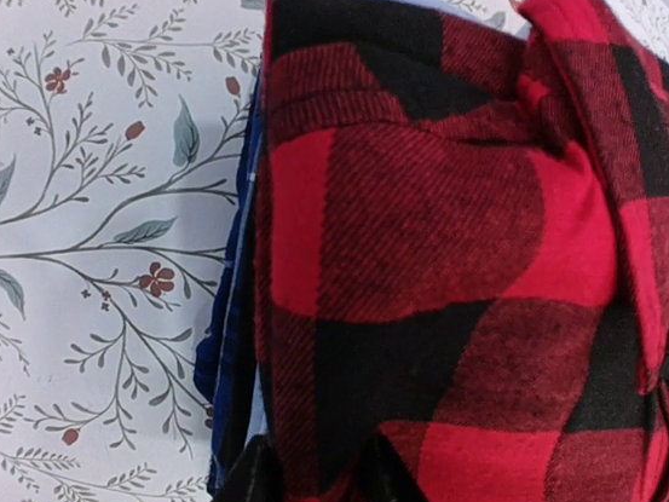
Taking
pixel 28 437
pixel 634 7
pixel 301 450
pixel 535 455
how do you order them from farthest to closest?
pixel 634 7, pixel 28 437, pixel 535 455, pixel 301 450

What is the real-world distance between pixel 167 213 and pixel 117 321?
0.055 m

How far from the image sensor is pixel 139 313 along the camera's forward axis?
0.171 metres

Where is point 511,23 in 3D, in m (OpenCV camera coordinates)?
(0.124, -0.156, 0.238)

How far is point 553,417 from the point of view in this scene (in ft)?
0.321

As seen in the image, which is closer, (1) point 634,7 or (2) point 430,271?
(2) point 430,271

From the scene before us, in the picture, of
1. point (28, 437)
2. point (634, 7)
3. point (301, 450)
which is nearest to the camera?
point (301, 450)

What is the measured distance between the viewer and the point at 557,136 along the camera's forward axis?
10.0 cm

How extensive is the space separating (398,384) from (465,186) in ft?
0.145

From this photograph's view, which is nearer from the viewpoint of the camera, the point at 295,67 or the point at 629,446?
the point at 295,67

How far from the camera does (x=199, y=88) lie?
0.570 feet

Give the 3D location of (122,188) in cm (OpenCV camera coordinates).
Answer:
(-9.4, -2.8, 16.5)

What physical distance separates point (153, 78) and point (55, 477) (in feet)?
0.679

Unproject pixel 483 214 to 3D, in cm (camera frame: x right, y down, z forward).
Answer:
(3.2, -0.8, 8.6)

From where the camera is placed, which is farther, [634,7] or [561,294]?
[634,7]

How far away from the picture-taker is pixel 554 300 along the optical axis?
99 millimetres

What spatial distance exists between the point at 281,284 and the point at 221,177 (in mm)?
119

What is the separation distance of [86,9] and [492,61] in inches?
7.17

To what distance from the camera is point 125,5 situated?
0.157 metres

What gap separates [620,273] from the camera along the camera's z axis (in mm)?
105

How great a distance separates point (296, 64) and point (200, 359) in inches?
5.42

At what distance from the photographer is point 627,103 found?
10.0 centimetres

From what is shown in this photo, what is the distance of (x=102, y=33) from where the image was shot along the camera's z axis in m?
0.154
